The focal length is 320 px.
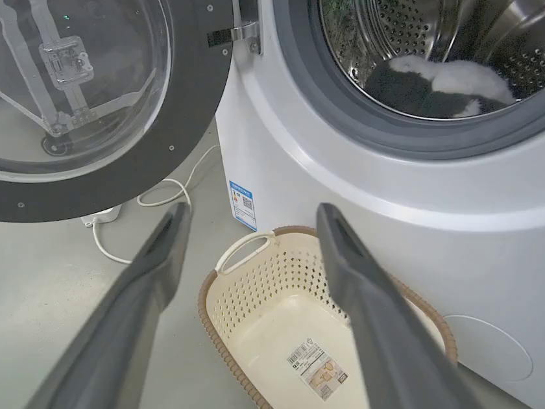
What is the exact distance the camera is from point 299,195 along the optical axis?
537 mm

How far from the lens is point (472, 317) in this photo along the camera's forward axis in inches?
16.79

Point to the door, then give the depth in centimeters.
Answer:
[181,126], 43.4 centimeters

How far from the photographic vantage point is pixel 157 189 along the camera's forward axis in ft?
2.997

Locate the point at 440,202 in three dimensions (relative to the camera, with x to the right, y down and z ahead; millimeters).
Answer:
(197, -2, 388)

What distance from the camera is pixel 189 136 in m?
0.451

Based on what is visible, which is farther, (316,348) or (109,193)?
(316,348)

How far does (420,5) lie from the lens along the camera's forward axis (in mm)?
616

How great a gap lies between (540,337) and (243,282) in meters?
0.384

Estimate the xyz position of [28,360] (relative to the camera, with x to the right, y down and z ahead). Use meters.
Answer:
(-0.441, 0.285, 0.535)

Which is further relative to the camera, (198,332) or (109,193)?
(198,332)

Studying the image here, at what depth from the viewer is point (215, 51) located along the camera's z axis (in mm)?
413

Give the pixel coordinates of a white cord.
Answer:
(156, 197)

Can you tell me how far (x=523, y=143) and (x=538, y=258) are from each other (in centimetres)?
11.6

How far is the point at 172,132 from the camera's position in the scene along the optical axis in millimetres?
431

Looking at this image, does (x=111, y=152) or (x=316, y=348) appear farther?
(x=316, y=348)

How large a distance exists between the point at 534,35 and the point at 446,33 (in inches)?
5.59

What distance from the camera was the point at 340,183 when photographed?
1.559 feet

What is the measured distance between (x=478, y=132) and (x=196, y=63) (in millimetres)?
331
